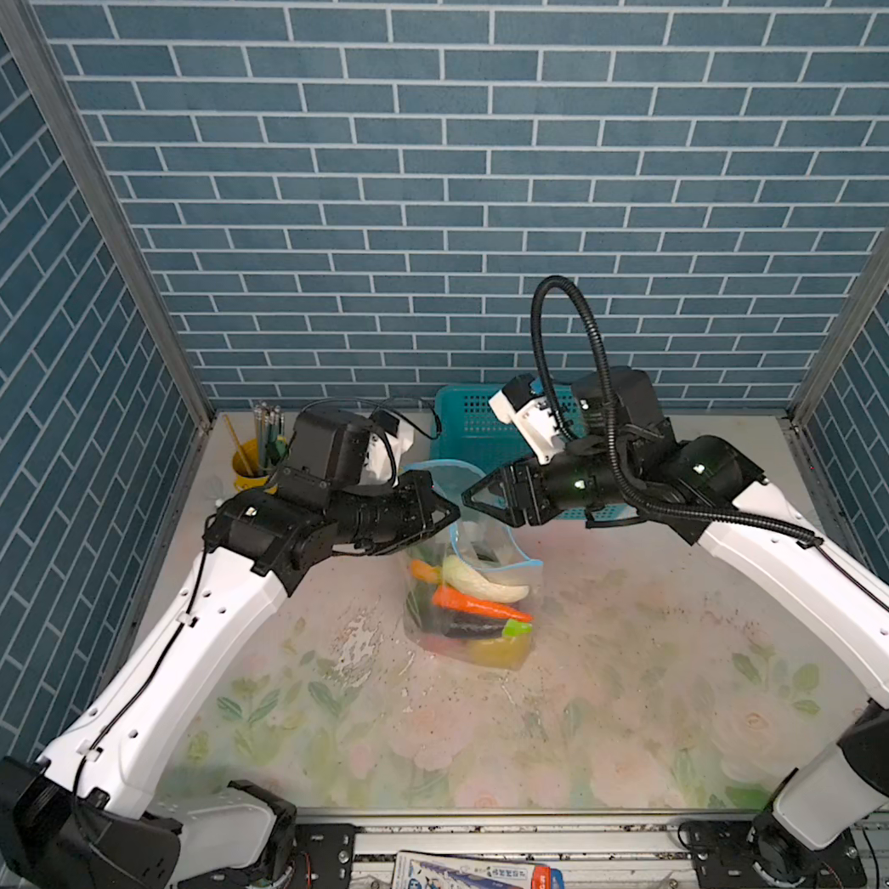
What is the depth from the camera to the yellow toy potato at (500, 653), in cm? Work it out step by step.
True size ≈ 8.9 cm
Edge pixels: (469, 657), (531, 649)
Size in pixels = √((531 - 469)² + (657 - 649)²) = 63 px
Focal length ≈ 630 px
Distance = focal length · true size / size in pixels = 630 · 8.9 / 63 = 89.0 cm
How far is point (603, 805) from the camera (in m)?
0.792
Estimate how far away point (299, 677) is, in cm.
89.9
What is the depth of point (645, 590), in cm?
98.4
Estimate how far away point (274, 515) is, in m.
0.503
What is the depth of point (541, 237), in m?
0.977
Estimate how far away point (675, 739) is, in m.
0.852
